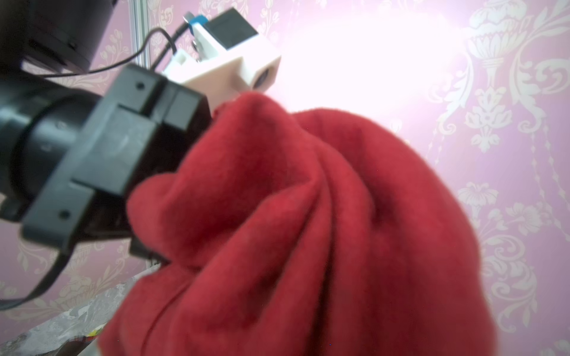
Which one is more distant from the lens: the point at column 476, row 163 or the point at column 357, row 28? The point at column 357, row 28
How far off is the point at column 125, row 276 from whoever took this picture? Approx. 0.668 metres
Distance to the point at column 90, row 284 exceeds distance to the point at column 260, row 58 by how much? Approx. 0.459 metres
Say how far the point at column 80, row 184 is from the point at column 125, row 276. Approx. 0.833 metres
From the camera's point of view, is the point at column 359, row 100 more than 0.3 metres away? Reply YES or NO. YES
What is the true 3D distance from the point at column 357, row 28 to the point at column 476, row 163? Approx. 0.314 metres
